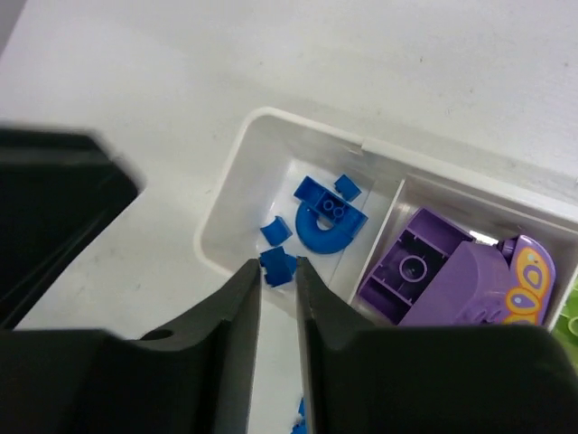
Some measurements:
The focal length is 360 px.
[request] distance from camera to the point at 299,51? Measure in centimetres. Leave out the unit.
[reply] 27.0
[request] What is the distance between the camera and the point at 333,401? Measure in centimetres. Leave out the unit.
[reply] 4.1
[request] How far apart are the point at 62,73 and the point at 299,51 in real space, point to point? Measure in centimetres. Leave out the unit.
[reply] 26.3
